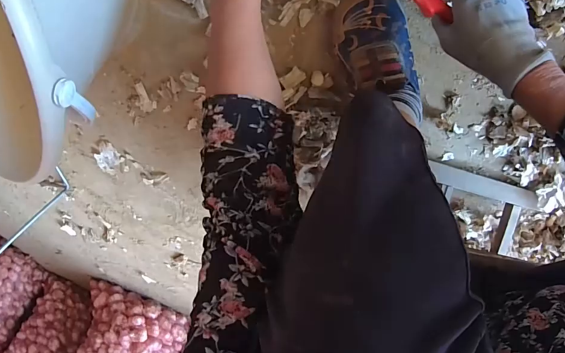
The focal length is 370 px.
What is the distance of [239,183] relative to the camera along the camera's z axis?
304 millimetres

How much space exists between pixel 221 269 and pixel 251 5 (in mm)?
225

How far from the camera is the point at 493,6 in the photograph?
0.266m

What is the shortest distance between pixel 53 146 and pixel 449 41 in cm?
40.2

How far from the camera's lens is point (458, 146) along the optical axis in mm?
528

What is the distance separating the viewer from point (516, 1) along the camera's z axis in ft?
0.903

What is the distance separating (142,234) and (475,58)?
2.829 feet

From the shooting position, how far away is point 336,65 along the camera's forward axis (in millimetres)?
486

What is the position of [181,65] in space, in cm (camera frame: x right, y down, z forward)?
(-15.4, -16.2, 52.3)

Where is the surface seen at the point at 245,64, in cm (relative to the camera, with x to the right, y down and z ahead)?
(-3.3, -9.7, 31.1)

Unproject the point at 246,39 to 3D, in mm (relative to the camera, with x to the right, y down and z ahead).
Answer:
(-33, -119, 310)

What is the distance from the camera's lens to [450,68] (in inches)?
17.60

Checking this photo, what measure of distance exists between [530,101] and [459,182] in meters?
0.304

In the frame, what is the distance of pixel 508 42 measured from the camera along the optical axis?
26.4 cm

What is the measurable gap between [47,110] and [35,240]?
4.153 ft

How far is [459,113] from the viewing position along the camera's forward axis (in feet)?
1.591

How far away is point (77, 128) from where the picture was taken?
2.257 feet
